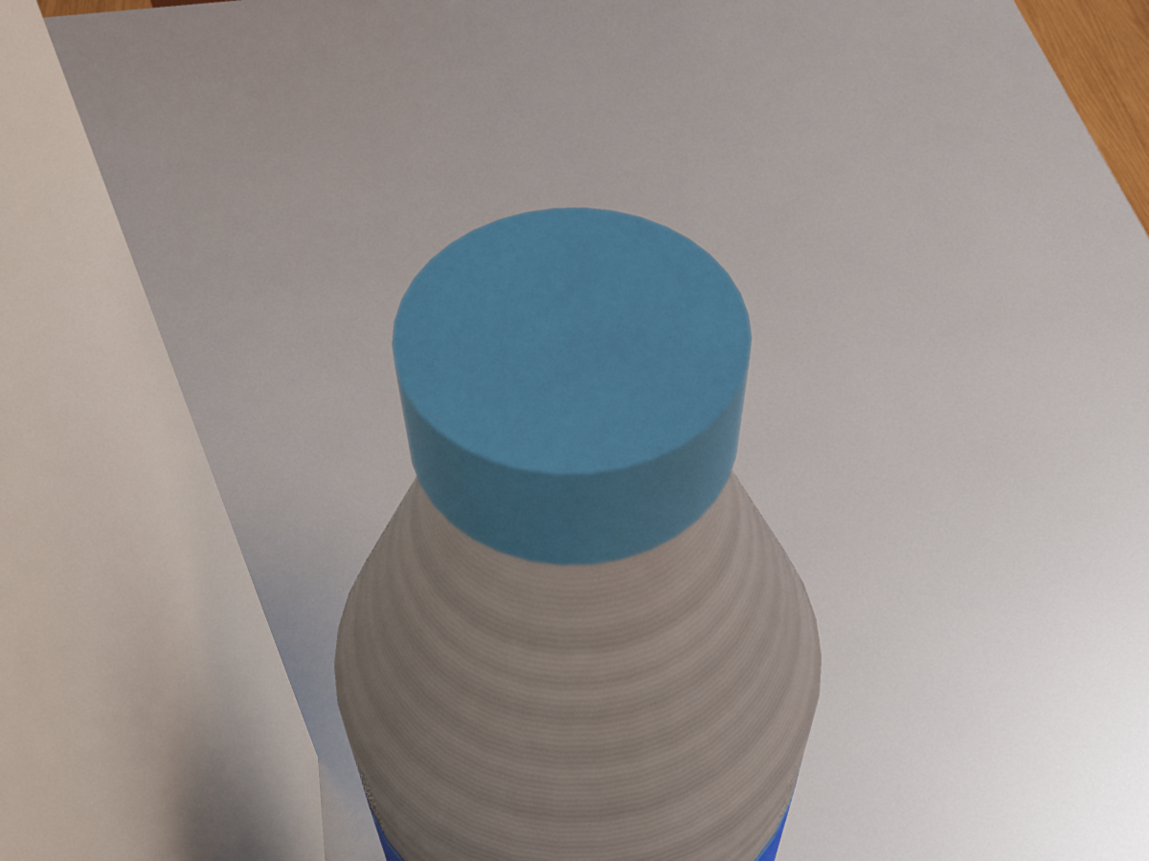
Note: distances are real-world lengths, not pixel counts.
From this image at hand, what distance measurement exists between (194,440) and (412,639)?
0.07 meters

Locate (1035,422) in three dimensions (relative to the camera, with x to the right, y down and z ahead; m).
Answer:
(0.111, -0.002, 0.328)

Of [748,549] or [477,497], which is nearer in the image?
[477,497]

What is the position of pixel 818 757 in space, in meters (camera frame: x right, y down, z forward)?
(0.049, 0.066, 0.275)

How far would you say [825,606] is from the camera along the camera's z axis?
11.69 inches

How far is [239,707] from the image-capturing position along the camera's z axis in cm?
19.4

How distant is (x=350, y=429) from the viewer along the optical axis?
12.95 inches

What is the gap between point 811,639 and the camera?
151 mm

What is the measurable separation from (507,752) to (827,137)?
0.30 metres

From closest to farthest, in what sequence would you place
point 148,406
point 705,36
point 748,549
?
point 748,549
point 148,406
point 705,36

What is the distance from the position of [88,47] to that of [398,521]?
1.119 ft

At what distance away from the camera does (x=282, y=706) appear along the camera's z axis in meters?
0.24

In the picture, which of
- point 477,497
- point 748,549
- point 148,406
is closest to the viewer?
point 477,497

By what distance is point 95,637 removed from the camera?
12.3 cm

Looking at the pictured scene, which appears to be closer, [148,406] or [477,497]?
[477,497]

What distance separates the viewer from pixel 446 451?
10.8 cm

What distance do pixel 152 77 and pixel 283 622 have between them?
0.20 m

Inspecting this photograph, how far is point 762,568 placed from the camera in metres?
0.14

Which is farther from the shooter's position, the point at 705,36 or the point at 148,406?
the point at 705,36

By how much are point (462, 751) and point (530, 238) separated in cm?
5.1

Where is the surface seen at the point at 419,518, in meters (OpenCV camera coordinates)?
(-0.015, 0.008, 0.130)

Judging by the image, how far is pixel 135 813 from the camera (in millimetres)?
128

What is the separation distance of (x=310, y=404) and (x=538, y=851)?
8.36 inches
